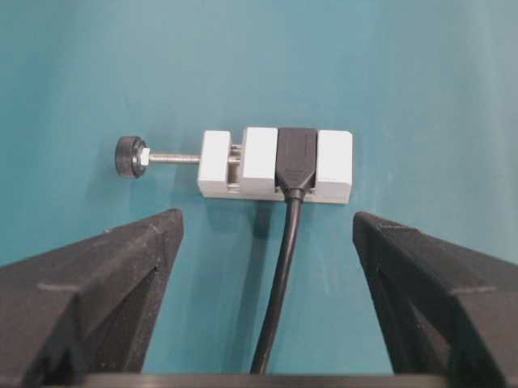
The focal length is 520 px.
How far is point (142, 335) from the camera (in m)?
0.132
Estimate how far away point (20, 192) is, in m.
0.236
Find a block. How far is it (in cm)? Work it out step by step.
Location: (332, 162)
Endpoints: (328, 202), (339, 130)
Size in the image = sqrt((339 - 328)^2 + (202 - 130)^2) = 73 px
Real size ≈ 3.0 cm
Depth = focal length * real size / size in the image = 520 * 3.0 / 73 = 21.4 cm
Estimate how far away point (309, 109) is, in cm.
24.7
